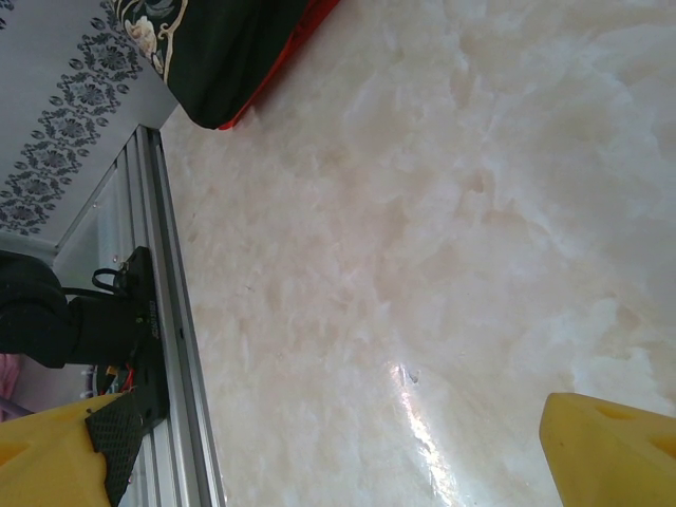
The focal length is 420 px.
pixel 587,237 camera depth	18.3cm
pixel 587,237 to pixel 531,80 dist	9.2cm
farthest of pixel 52,38 and pixel 14,388	pixel 14,388
pixel 600,137 z distance from camera	18.9cm
pixel 379,474 depth estimate	22.0cm
which farther pixel 531,80 vs pixel 191,94	pixel 191,94
range pixel 379,474 to pixel 14,388	67.3cm
spatial distance pixel 191,94 to pixel 52,38	27.3cm
